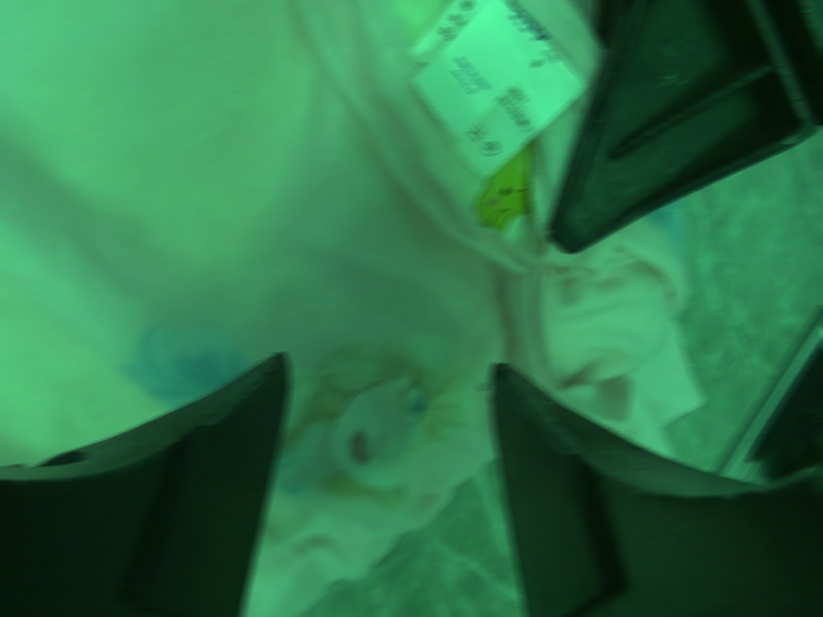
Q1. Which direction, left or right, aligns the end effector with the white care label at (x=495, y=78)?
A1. Right!

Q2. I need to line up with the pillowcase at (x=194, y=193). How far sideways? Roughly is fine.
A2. 7 centimetres to the left, more or less.

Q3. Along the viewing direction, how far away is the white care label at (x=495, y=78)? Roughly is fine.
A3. Looks like 16 centimetres.

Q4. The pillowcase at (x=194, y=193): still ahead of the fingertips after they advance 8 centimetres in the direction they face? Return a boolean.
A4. false

